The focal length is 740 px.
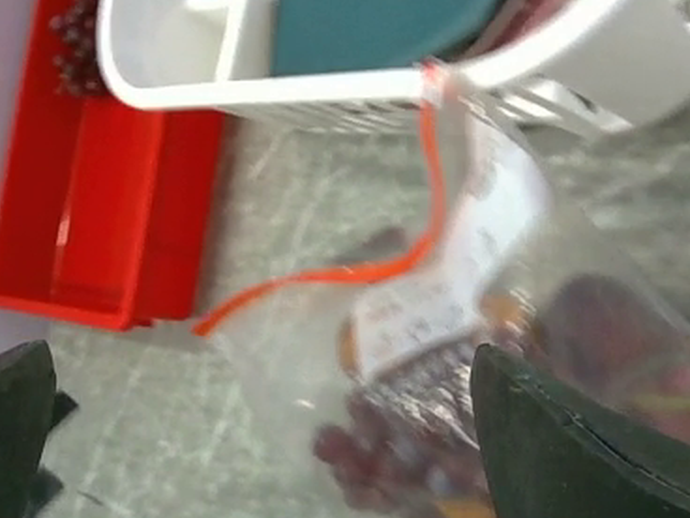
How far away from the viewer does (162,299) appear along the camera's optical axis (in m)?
0.612

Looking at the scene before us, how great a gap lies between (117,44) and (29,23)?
40.5 cm

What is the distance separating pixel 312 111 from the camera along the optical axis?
469mm

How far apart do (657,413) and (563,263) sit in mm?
86

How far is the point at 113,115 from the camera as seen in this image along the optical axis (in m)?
0.792

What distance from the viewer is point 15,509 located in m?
0.126

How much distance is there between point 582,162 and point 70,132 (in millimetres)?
598

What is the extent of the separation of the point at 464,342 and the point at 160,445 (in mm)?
412

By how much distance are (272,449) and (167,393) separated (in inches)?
5.62

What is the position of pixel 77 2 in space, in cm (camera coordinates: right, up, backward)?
(-28.7, 27.4, -76.9)

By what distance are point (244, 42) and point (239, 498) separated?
0.345 metres

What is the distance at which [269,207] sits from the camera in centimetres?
60.7

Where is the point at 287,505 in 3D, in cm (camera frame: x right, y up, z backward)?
(-4.3, -18.2, -53.8)

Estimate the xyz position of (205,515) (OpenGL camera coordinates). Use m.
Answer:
(-0.115, -0.210, -0.593)

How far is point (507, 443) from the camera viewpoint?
13.1cm

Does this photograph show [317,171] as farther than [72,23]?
No

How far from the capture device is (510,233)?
0.300m

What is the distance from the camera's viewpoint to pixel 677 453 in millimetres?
94

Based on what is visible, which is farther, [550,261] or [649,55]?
[649,55]

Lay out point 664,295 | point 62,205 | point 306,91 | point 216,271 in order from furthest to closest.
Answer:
point 62,205 > point 216,271 > point 664,295 > point 306,91

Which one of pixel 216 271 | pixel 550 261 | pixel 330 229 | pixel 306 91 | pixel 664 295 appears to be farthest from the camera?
pixel 216 271

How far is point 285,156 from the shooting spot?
60.5 cm
